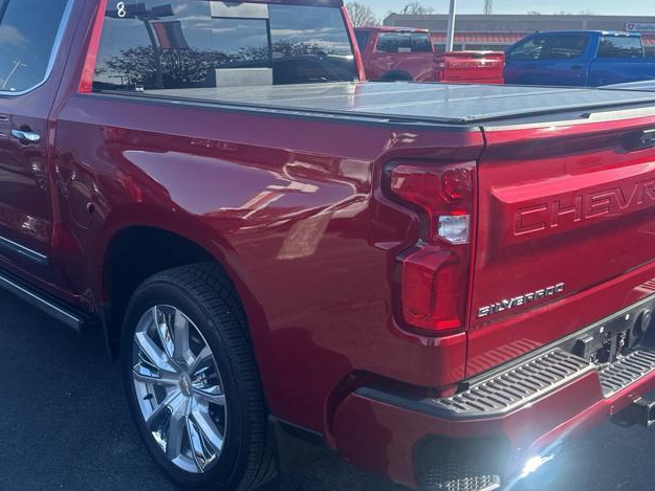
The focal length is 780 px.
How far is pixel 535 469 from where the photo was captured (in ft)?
8.32

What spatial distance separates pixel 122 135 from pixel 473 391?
5.54 feet

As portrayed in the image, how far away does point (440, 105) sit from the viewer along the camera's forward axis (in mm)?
2745

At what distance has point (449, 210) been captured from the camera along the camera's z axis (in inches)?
83.3

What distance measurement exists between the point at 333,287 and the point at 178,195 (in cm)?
79

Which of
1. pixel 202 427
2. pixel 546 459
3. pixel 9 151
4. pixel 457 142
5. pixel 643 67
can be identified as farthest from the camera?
pixel 643 67

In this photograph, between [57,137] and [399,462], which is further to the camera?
[57,137]

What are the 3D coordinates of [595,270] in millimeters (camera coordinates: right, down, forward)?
(886, 82, 2661)

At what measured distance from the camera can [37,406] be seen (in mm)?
3853

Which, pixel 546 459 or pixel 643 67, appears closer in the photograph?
pixel 546 459

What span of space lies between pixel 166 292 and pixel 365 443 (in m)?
1.02

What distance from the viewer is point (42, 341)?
183 inches

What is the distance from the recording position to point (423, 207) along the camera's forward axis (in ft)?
6.99

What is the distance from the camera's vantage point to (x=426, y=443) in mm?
2252

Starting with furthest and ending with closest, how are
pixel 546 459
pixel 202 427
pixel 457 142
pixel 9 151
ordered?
pixel 9 151 → pixel 202 427 → pixel 546 459 → pixel 457 142

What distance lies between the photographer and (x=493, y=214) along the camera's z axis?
7.15 feet

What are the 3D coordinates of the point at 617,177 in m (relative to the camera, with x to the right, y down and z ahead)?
(0.94, -0.22, 2.61)

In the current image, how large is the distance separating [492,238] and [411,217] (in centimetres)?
24

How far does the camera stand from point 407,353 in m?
2.22

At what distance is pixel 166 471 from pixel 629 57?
14968 millimetres

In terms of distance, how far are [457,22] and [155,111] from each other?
58.3 metres

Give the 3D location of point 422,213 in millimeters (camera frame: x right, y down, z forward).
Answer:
(257, -89, 2136)

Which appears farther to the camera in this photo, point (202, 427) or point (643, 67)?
point (643, 67)
